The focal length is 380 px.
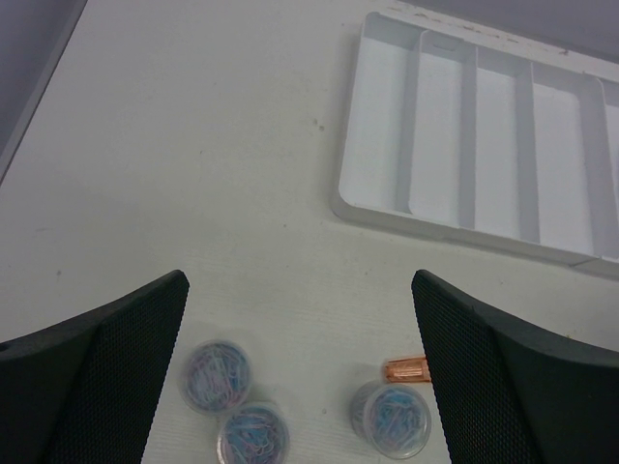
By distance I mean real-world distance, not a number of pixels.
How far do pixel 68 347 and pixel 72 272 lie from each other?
0.33 metres

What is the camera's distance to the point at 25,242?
1.168 ft

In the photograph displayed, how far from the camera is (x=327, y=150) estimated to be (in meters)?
0.44

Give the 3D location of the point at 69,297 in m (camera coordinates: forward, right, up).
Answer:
(0.348, -0.230, -0.058)

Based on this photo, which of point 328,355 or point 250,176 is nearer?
point 328,355

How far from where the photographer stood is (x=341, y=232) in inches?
16.35

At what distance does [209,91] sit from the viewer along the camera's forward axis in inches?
17.25

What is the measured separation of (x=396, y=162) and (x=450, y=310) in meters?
0.36

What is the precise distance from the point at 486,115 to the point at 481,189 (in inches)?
4.37

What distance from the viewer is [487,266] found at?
0.43 metres

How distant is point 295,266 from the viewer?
39.5cm

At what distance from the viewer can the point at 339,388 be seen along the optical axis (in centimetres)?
36.7

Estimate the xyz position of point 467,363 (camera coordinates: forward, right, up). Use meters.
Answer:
(0.098, 0.040, -0.034)

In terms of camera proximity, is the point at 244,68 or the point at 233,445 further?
the point at 244,68

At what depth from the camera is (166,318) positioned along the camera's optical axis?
0.13 meters

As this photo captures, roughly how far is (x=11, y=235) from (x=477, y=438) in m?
0.42

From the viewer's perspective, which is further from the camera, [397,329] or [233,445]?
[397,329]
